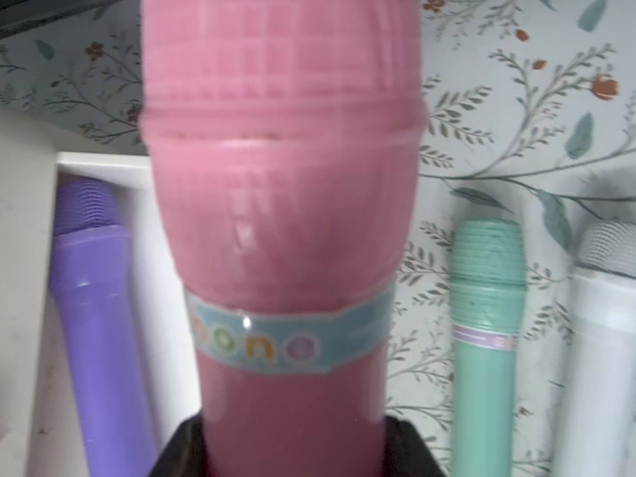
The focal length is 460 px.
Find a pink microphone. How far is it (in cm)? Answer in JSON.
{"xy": [283, 107], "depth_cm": 5.9}
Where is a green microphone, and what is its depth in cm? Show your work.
Position in the image: (490, 248)
Endpoints: (454, 391), (514, 391)
Apparent span = 514 - 454 = 60 px
Real span ≈ 3.4 cm
Depth = focal length × real span / apparent span = 460 × 3.4 / 60 = 26.1 cm
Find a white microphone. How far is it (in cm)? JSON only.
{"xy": [623, 288], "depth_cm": 24.7}
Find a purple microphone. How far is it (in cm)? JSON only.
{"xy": [91, 245], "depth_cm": 23.8}
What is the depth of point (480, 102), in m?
0.329
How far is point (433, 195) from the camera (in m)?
0.327
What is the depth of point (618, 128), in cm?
30.3
